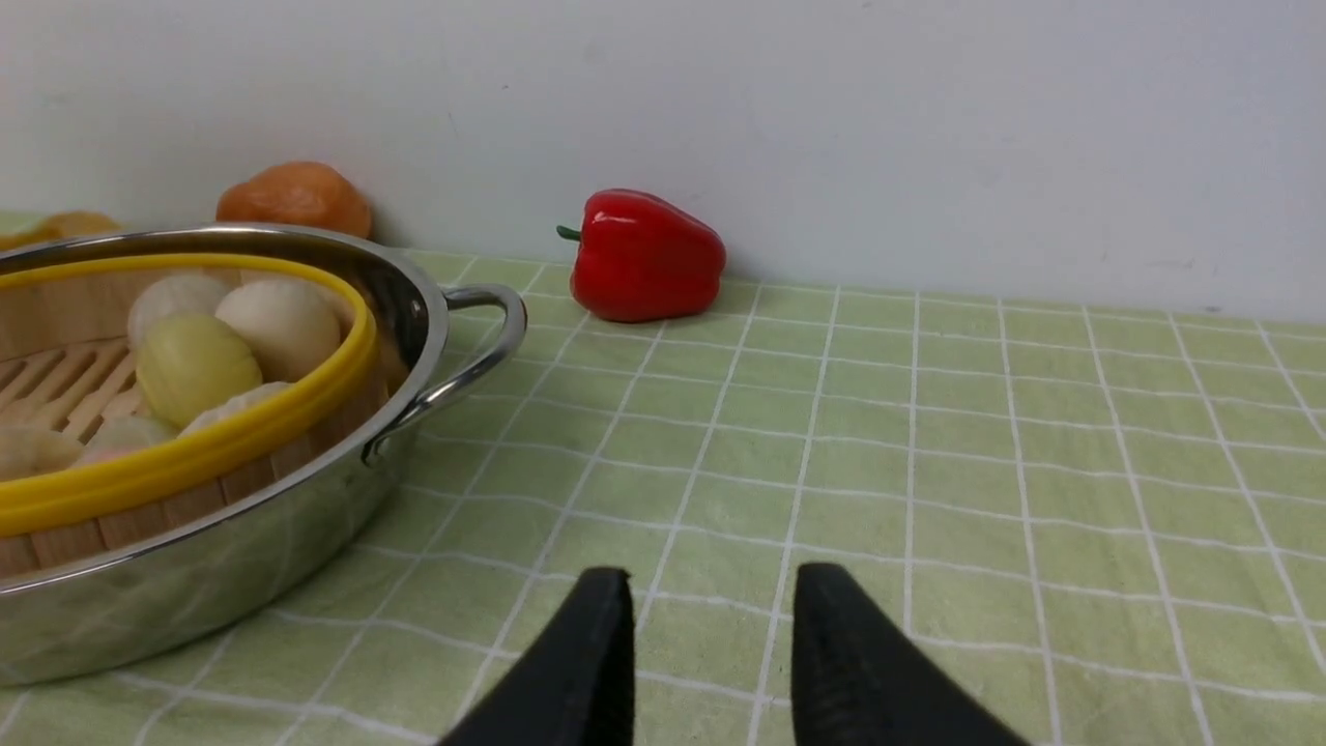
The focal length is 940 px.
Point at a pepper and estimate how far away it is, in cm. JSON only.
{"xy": [651, 255], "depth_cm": 52.8}
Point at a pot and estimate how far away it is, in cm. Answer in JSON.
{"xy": [98, 612], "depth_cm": 29.9}
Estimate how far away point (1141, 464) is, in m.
0.44
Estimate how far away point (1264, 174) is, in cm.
51.1
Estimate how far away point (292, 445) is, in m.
0.34
